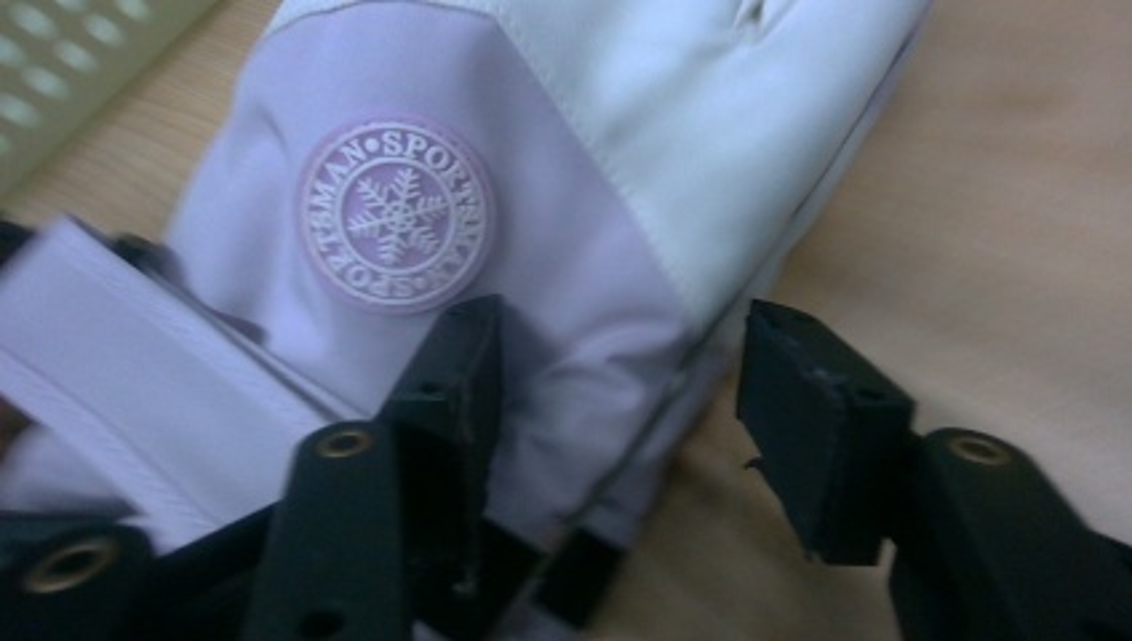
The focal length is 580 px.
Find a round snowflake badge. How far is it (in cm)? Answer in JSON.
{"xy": [393, 206], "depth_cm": 9.0}
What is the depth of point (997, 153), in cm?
13.4
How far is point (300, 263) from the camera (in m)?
0.093
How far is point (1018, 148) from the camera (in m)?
0.133
